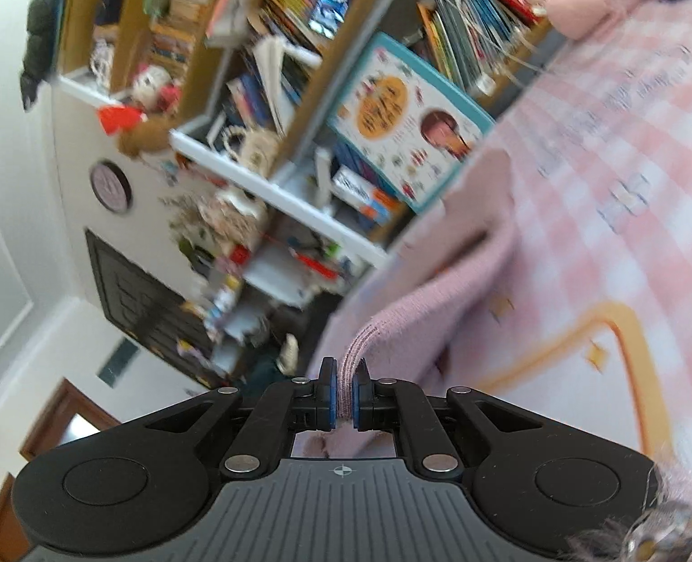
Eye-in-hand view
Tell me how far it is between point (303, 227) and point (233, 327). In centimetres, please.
54.2 centimetres

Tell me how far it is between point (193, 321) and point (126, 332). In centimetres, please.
116.8 centimetres

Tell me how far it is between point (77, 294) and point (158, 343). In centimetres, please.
98.6 centimetres

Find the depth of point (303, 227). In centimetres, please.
117.8 centimetres

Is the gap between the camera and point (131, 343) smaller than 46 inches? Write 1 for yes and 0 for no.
0

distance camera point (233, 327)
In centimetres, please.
137.2 centimetres

